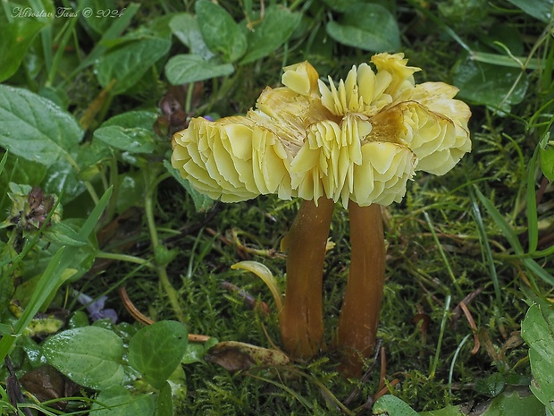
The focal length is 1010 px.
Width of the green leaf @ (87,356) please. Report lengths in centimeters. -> 1.4 cm.
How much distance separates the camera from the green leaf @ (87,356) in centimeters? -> 23.4 cm.
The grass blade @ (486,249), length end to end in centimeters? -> 3.4 cm.
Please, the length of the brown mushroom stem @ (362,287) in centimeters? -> 4.0 cm.
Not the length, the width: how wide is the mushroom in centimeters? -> 6.3 cm.
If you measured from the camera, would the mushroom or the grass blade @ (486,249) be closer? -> The mushroom.
